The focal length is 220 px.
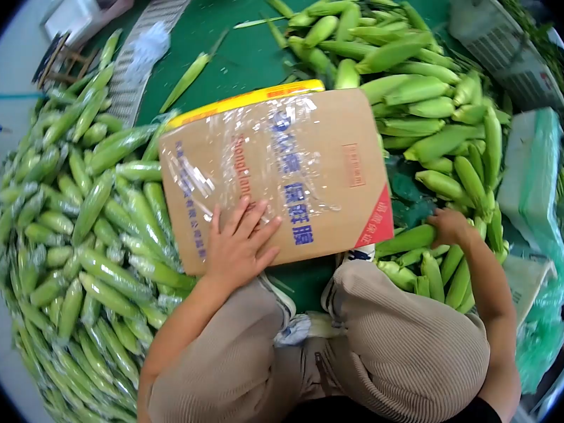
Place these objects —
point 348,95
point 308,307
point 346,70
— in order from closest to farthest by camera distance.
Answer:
point 348,95
point 346,70
point 308,307

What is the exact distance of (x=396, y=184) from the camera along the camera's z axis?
1.815ft

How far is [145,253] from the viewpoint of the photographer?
18.73 inches

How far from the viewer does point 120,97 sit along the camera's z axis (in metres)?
0.547

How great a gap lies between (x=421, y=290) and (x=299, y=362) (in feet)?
1.189

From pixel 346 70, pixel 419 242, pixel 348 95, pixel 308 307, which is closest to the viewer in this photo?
pixel 348 95

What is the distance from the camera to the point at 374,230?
0.381 metres

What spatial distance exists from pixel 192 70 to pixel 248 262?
0.587 meters

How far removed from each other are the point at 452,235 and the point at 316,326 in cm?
42.7

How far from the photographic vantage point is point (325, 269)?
612mm

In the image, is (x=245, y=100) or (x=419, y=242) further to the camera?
(x=419, y=242)

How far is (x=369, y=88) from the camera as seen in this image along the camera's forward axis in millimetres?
437

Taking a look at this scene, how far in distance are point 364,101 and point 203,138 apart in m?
0.314

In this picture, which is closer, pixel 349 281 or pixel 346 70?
pixel 349 281

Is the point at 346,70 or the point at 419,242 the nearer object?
the point at 346,70

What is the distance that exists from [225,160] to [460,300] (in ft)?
2.393

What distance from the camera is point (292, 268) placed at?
2.022 ft

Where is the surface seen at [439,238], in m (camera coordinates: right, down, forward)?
(0.416, 0.072, 0.458)

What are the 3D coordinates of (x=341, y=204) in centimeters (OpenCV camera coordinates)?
(10.6, -1.2, 37.5)

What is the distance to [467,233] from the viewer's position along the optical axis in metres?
0.363

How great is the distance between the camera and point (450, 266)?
1.618 ft

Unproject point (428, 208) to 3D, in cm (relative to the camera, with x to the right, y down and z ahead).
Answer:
(46.0, -0.8, 57.1)

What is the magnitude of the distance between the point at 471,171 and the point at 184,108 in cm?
83.6
